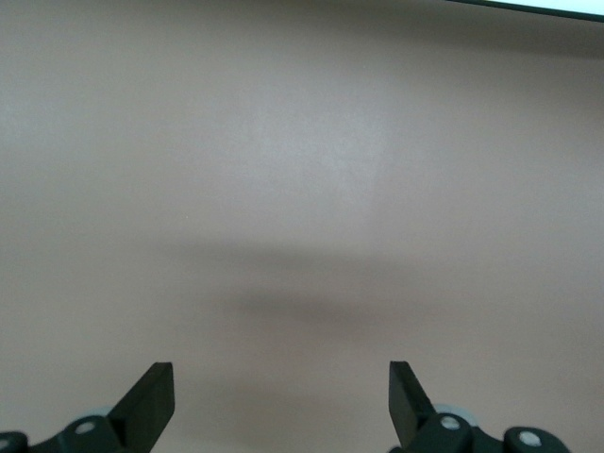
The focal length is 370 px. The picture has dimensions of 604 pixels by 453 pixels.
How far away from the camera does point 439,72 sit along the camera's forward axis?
0.51 meters

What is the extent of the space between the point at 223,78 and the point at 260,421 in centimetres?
52.7

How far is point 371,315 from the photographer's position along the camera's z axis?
559 millimetres

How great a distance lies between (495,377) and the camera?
22.28 inches

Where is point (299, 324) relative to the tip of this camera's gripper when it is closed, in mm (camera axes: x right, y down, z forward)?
(2, 82, 398)

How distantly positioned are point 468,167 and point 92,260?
579 mm

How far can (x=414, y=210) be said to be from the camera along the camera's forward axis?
53.6 cm

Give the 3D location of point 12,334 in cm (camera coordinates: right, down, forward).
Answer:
(-46.0, 16.4, 57.1)

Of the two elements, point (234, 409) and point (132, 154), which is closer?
point (132, 154)

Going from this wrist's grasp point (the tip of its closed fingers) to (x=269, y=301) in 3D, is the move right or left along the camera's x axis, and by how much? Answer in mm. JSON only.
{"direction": "left", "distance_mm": 44}

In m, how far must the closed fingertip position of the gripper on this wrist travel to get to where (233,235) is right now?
0.40

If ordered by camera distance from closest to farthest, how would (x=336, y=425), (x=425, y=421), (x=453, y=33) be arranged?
(x=425, y=421), (x=453, y=33), (x=336, y=425)

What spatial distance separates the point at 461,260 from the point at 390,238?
0.11 meters

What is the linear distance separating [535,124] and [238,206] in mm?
442

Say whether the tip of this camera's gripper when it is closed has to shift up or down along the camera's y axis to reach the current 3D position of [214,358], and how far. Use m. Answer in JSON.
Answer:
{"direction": "down", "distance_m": 0.138}

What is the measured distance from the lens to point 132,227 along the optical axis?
54.8 cm

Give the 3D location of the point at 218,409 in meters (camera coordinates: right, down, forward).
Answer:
(-0.138, 0.285, 0.581)

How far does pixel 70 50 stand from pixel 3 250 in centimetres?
31.6

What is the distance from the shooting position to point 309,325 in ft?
1.85

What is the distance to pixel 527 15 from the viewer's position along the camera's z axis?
49.5 centimetres

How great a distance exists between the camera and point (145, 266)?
555 millimetres

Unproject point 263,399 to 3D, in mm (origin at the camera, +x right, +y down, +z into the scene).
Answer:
(-65, 268, 577)

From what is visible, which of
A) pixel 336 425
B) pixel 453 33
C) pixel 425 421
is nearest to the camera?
pixel 425 421

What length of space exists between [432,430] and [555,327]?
0.58 metres

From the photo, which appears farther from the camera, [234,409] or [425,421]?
[234,409]

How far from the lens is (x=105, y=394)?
0.58 meters

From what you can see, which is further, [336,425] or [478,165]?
[336,425]
